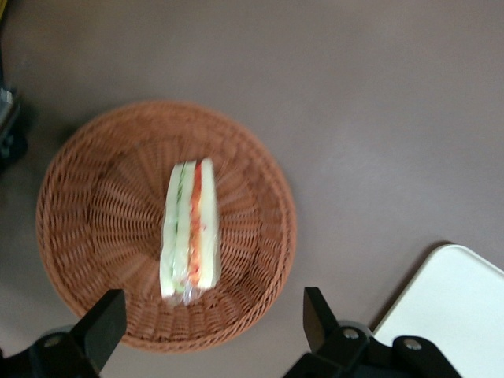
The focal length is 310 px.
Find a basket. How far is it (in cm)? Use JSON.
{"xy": [94, 213], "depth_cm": 38.0}
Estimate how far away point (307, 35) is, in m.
0.37
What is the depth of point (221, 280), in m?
0.39
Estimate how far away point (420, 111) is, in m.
0.38
